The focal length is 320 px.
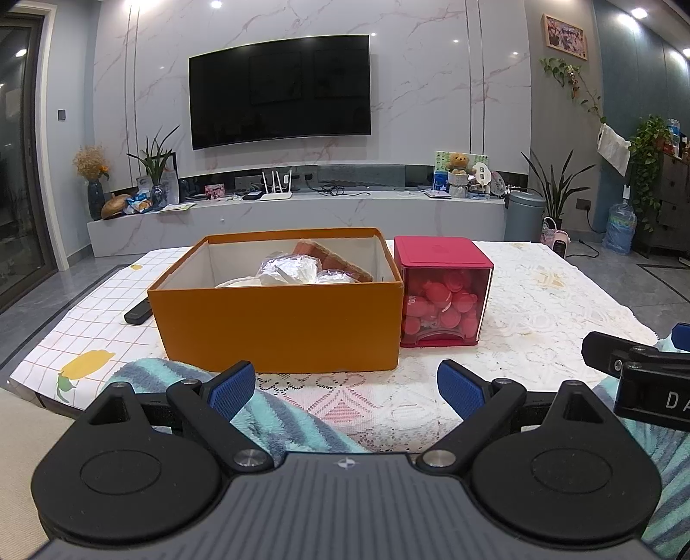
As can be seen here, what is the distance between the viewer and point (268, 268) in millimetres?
374

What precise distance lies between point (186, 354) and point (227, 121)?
1868 mm

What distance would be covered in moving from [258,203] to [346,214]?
1.768 ft

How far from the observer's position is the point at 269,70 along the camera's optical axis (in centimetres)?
158.0

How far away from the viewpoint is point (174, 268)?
0.39 meters

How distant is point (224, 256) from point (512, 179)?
211.9 cm

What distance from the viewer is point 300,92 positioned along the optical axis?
165.8 centimetres

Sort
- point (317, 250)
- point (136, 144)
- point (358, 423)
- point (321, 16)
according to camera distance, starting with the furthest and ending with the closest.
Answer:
point (136, 144) → point (321, 16) → point (317, 250) → point (358, 423)

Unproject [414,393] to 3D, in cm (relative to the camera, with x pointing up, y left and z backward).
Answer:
(-11.4, -7.2, -33.9)

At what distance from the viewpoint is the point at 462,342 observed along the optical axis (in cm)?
41.0

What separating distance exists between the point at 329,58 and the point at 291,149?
64.4 centimetres

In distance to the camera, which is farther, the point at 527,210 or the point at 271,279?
the point at 527,210

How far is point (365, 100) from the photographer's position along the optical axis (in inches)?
66.33

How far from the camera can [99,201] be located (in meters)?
1.85

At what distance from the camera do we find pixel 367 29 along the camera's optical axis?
152.9 centimetres

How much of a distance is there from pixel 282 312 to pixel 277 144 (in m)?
1.88

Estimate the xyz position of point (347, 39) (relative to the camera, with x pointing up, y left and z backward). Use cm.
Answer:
(149.8, 0.9, -149.8)

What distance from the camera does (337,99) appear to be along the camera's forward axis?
1682 millimetres

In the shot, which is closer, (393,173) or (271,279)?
(271,279)

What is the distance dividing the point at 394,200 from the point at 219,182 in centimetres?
120.4

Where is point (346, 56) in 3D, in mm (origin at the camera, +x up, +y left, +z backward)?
(1395, 17, -1550)

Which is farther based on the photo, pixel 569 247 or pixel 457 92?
pixel 569 247

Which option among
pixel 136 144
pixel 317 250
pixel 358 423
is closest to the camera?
pixel 358 423
